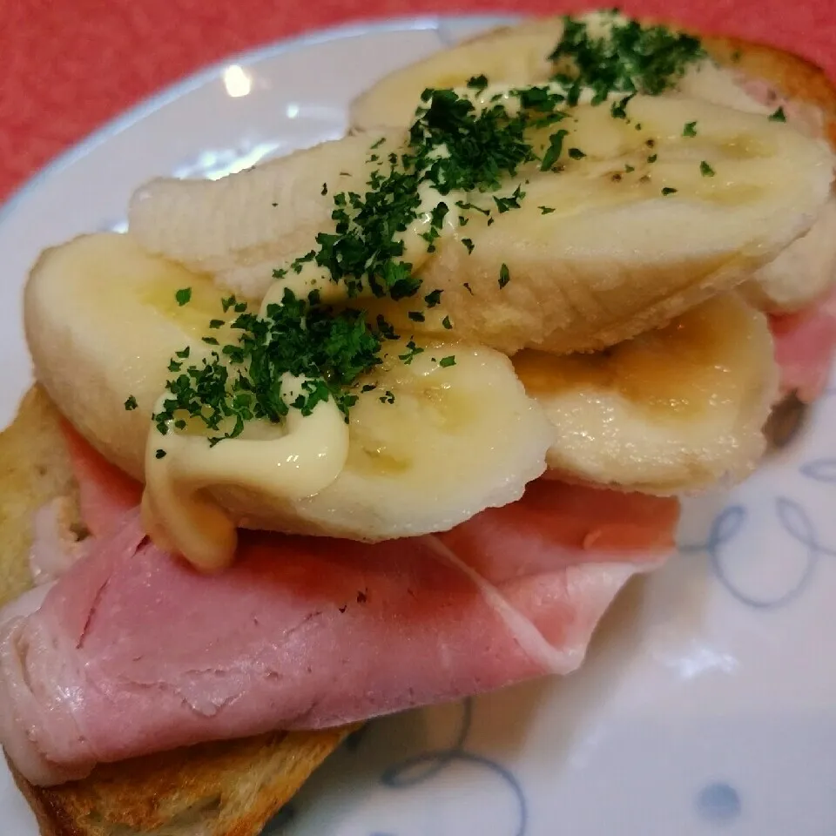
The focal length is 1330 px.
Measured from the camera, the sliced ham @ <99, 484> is 0.200 m away.
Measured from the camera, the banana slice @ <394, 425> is 0.170 m away.
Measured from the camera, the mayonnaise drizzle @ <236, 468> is 0.163 m away.
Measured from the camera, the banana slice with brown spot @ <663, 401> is 0.184 m away.
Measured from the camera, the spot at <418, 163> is 0.182 m away.
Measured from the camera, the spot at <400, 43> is 0.265 m away.
